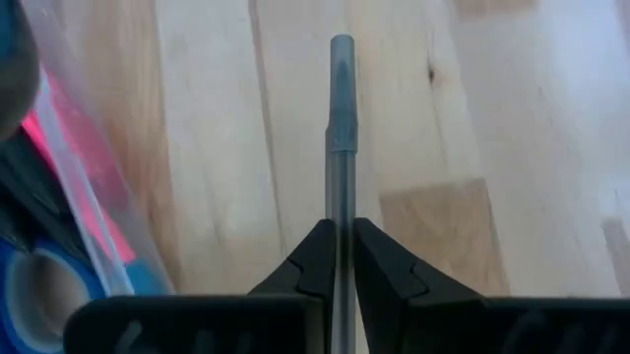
Guess how far the grey pen near [341, 147] is from the lens. Answer: 9.8 centimetres
Guess how far point [300, 139] is from the lens. Answer: 13.9 centimetres
Guess how far point [255, 117] is from the lens. Answer: 14.0 centimetres
Guess how far point [149, 91] is from the lens. Answer: 14.3 centimetres
Guess how far point [536, 196] is from the lens. Answer: 13.3 centimetres
Guess how far point [131, 231] is from the lens. Answer: 12.7 centimetres
